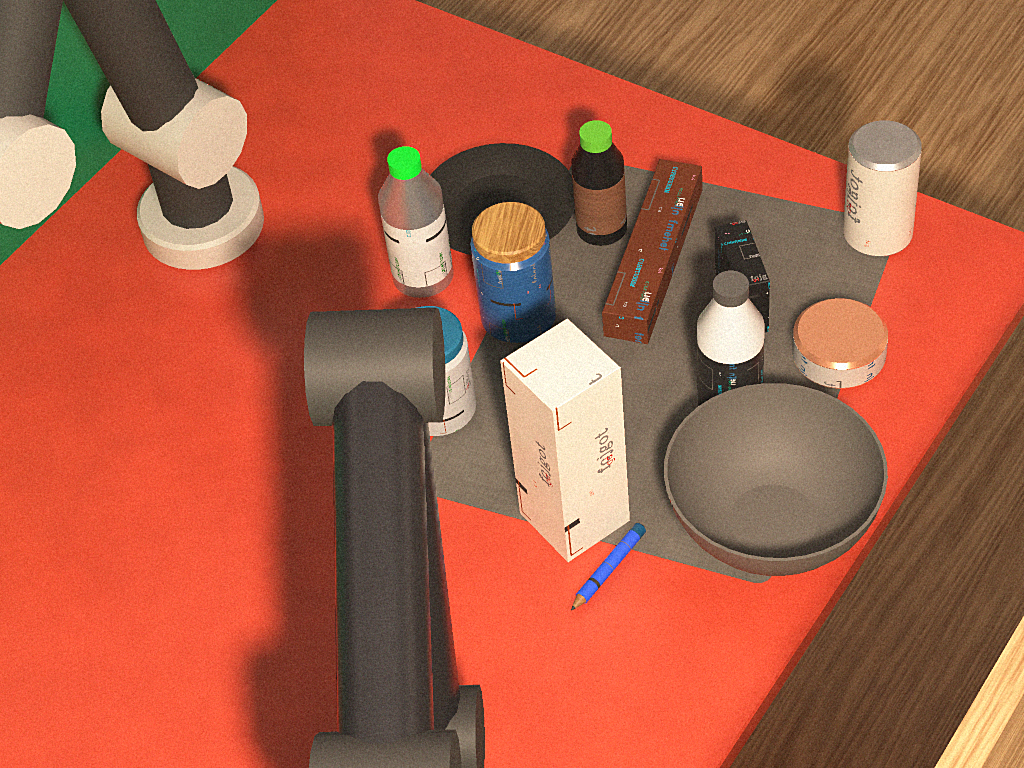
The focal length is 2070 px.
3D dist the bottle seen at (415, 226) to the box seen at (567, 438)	0.35 m
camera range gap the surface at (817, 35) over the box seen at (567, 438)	1.50 m
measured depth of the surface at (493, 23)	3.23 m
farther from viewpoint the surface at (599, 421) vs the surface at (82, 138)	The surface at (82, 138)
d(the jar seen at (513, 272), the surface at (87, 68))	0.51 m
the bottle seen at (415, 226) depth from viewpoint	1.91 m
